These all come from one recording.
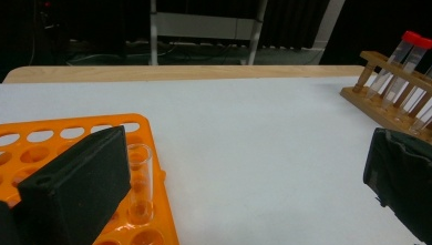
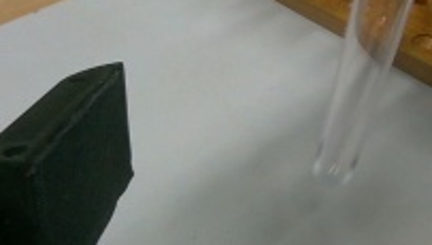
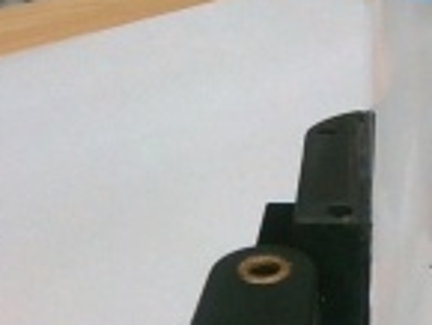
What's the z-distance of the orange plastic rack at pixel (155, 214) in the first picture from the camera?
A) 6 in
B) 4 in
A) 6 in

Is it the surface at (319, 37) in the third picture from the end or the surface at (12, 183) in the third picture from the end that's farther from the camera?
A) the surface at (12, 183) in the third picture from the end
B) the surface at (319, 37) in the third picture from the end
B) the surface at (319, 37) in the third picture from the end

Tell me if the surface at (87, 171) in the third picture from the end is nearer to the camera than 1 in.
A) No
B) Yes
A) No

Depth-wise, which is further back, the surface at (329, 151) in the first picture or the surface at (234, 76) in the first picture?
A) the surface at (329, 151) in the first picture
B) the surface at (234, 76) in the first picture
B) the surface at (234, 76) in the first picture

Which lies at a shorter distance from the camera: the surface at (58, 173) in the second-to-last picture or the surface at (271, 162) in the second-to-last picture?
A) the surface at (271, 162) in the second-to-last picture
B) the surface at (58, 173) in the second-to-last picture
B) the surface at (58, 173) in the second-to-last picture

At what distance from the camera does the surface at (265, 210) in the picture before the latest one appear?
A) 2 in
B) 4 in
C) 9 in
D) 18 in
C) 9 in

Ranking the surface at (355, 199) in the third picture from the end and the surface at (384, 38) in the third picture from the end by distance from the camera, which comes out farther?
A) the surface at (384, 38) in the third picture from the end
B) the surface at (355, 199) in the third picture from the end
A) the surface at (384, 38) in the third picture from the end

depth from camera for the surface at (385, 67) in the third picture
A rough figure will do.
3 in

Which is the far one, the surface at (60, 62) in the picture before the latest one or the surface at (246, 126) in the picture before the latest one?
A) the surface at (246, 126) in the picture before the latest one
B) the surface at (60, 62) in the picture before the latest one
B) the surface at (60, 62) in the picture before the latest one

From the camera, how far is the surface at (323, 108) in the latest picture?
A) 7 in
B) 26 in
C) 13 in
C) 13 in

